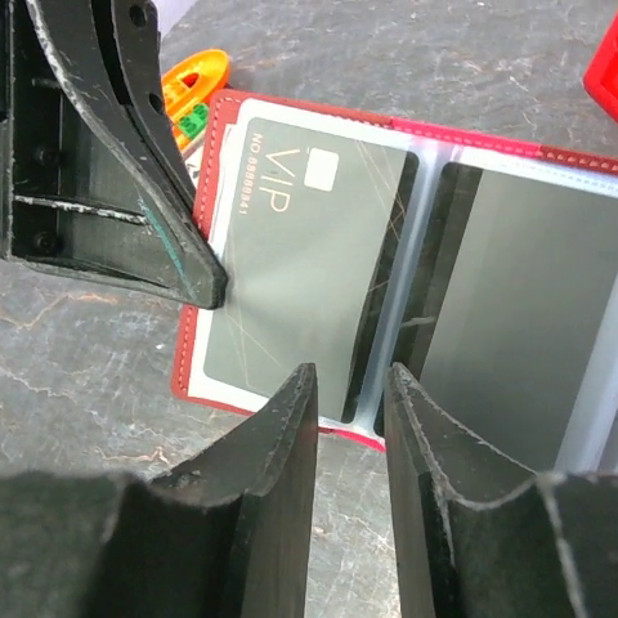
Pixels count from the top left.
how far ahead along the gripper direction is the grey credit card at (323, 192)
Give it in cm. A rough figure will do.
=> 5 centimeters
